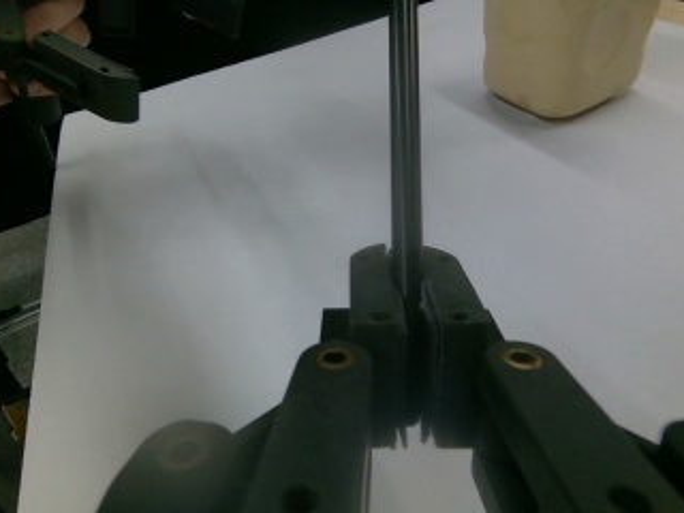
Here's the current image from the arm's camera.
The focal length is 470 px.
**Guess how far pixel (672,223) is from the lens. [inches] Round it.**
Pixel (672,223) sits about 9 in away.

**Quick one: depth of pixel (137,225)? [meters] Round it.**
0.30 m.

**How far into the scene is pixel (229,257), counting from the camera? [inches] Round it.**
10 in, roughly.

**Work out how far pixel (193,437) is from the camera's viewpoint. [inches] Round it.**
Pixel (193,437) sits about 2 in away.

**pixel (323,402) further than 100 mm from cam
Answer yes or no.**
No

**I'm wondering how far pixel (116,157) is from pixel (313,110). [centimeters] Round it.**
Roughly 16 cm in a straight line.

